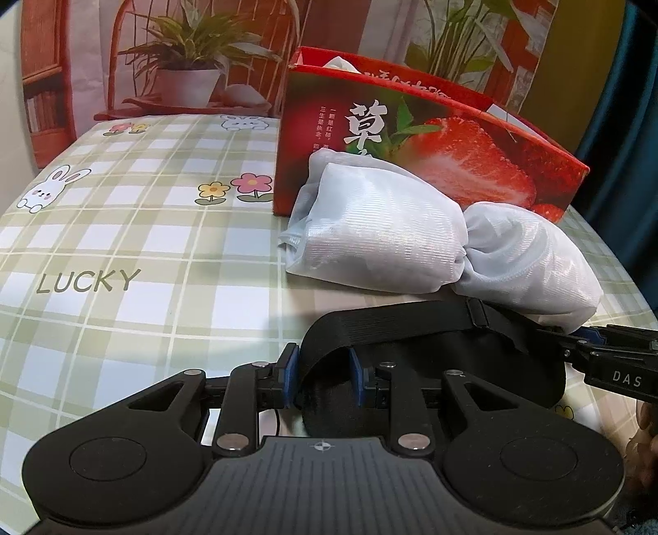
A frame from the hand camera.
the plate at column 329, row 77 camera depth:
not found
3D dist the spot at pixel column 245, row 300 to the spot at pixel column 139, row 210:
149 mm
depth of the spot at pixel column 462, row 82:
511 mm
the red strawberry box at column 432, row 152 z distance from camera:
221 mm
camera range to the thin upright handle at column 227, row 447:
thin upright handle not found
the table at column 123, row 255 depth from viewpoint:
204 mm
